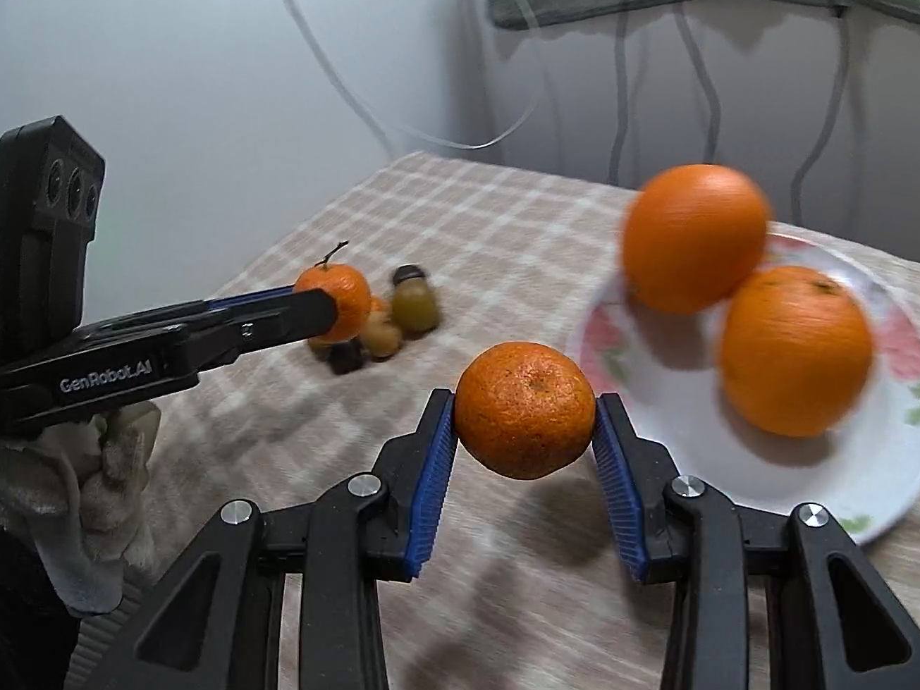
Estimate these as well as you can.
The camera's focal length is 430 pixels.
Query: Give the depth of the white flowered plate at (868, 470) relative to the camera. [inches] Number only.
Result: 4.8
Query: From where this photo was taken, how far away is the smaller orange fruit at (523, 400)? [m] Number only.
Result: 0.105
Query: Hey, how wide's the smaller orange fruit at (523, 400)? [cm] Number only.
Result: 3.7
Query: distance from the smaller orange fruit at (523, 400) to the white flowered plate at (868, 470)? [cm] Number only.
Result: 14.7
